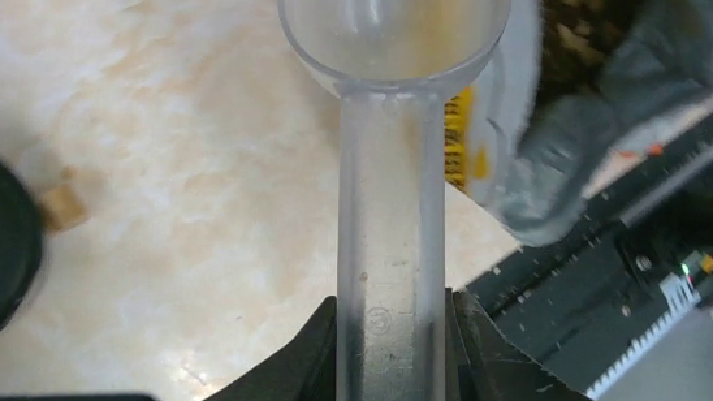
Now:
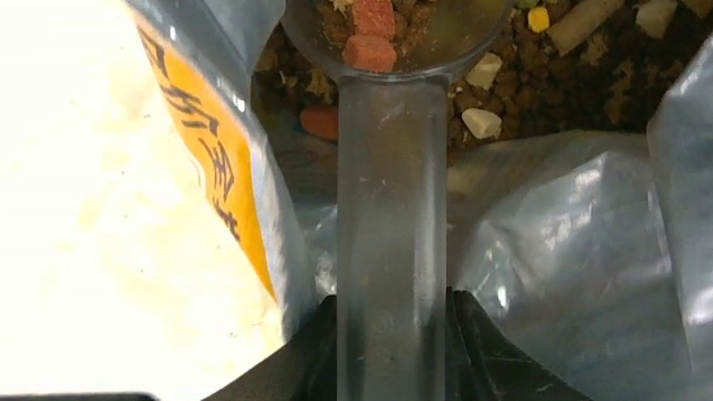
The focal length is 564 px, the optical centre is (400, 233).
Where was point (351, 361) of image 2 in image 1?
moved
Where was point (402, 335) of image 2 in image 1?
moved
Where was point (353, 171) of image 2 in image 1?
moved
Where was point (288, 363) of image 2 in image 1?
on the gripper
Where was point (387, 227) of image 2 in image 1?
moved
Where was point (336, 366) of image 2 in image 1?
on the gripper
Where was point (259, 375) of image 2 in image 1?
on the gripper
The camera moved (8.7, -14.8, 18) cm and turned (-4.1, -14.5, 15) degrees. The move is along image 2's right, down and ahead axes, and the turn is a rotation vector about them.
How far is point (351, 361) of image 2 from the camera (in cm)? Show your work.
Match in image 1: it moved, so can't triangulate
Depth by eye ≈ 12.0 cm
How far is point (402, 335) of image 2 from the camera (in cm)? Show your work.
Match in image 1: it moved, so can't triangulate
Depth by eye ≈ 11.9 cm
